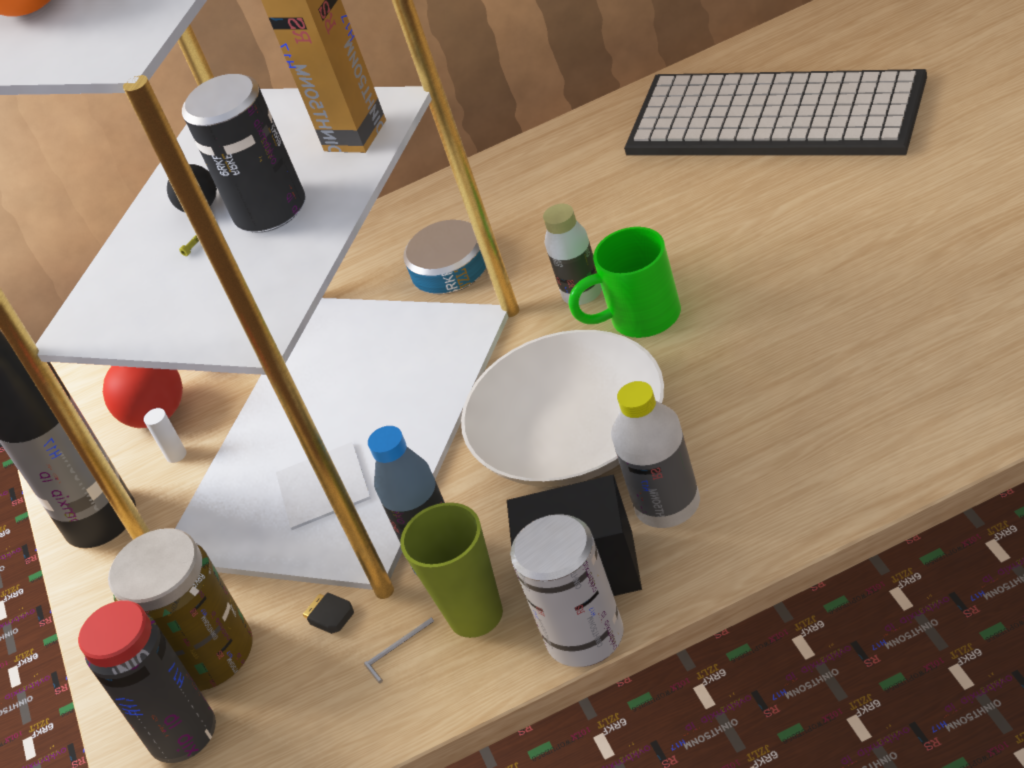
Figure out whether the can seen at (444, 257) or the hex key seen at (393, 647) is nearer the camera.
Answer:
the hex key
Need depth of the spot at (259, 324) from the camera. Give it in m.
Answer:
1.30 meters
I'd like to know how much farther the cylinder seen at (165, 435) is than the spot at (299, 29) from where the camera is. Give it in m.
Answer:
0.26 meters
